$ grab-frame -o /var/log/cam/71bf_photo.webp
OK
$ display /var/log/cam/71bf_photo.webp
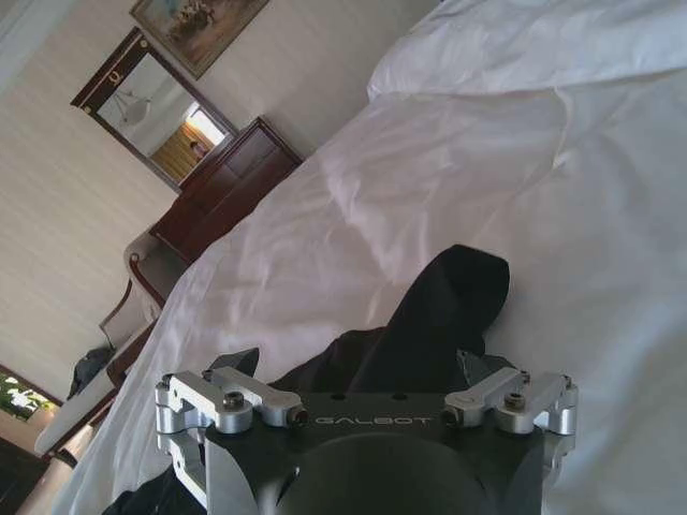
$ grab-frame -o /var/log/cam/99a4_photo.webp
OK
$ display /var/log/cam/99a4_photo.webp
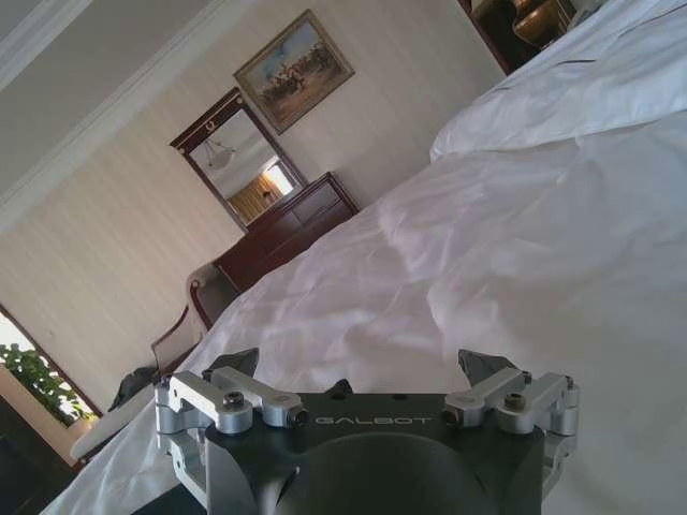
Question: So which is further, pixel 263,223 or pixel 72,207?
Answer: Pixel 72,207

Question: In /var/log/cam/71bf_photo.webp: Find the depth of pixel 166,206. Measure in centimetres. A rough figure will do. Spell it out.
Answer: Three hundred forty-nine centimetres

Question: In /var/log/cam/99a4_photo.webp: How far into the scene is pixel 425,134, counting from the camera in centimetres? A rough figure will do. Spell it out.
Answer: Three hundred forty-eight centimetres

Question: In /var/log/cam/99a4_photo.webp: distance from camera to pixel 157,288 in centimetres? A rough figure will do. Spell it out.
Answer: Three hundred eighty-nine centimetres

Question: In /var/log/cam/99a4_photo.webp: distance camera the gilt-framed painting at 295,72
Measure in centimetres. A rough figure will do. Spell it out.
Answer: Three hundred forty-four centimetres

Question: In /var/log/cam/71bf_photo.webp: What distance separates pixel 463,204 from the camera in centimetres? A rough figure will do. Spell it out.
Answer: Forty-two centimetres

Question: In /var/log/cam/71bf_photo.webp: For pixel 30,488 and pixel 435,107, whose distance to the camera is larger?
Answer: Pixel 30,488

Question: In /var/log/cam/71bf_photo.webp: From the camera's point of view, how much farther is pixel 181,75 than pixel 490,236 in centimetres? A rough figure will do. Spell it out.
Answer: Two hundred eighty centimetres

